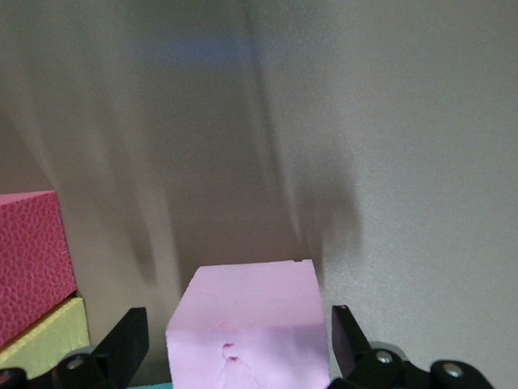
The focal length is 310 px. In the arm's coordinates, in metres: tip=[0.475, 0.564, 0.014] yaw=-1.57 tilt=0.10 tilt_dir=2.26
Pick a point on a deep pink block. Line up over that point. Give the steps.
Deep pink block: at (28, 255)
Going straight down, the gripper lands at: (240, 309)
Offset right in the picture ~ -0.103 m
Offset up in the picture ~ 0.033 m
Picture right, in the arm's axes = (cos(yaw), sin(yaw)) = (cos(-1.57), sin(-1.57)) = (0.001, -1.000)
Picture up, in the arm's axes = (-sin(yaw), cos(yaw)) = (1.000, 0.001)
Move = offset right * picture right + offset up * picture up = -0.103 * (0.001, -1.000) + 0.033 * (1.000, 0.001) = (0.033, 0.103) m
New position = tip + move = (0.475, 0.564) + (0.033, 0.103) = (0.508, 0.667) m
Length of the move = sqrt(0.033**2 + 0.103**2) = 0.108 m
Lined up before the move (within 0.02 m)? 0.108 >= 0.02, so no
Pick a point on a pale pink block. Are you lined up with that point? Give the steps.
Pale pink block: at (247, 320)
Going straight down, the gripper lands at: (240, 309)
Offset right in the picture ~ 0.008 m
Offset up in the picture ~ 0.018 m (measured in the arm's xy plane; from this camera angle, the point appears below the landing spot)
Picture right, in the arm's axes = (cos(yaw), sin(yaw)) = (cos(-1.57), sin(-1.57)) = (0.001, -1.000)
Picture up, in the arm's axes = (-sin(yaw), cos(yaw)) = (1.000, 0.001)
Move = offset right * picture right + offset up * picture up = 0.008 * (0.001, -1.000) + 0.018 * (1.000, 0.001) = (0.018, -0.008) m
New position = tip + move = (0.475, 0.564) + (0.018, -0.008) = (0.493, 0.556) m
Length of the move = sqrt(0.018**2 + (-0.008)**2) = 0.01970 m
Lined up (within 0.02 m)? 0.01970 < 0.02, so yes
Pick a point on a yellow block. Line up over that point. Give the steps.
Yellow block: at (44, 335)
Going straight down, the gripper lands at: (240, 309)
Offset right in the picture ~ -0.096 m
Offset up in the picture ~ -0.007 m
Picture right, in the arm's axes = (cos(yaw), sin(yaw)) = (cos(-1.57), sin(-1.57)) = (0.001, -1.000)
Picture up, in the arm's axes = (-sin(yaw), cos(yaw)) = (1.000, 0.001)
Move = offset right * picture right + offset up * picture up = -0.096 * (0.001, -1.000) + (-0.007) * (1.000, 0.001) = (-0.007, 0.096) m
New position = tip + move = (0.475, 0.564) + (-0.007, 0.096) = (0.468, 0.660) m
Length of the move = sqrt((-0.007)**2 + 0.096**2) = 0.096 m
Lined up before the move (within 0.02 m)? 0.096 >= 0.02, so no
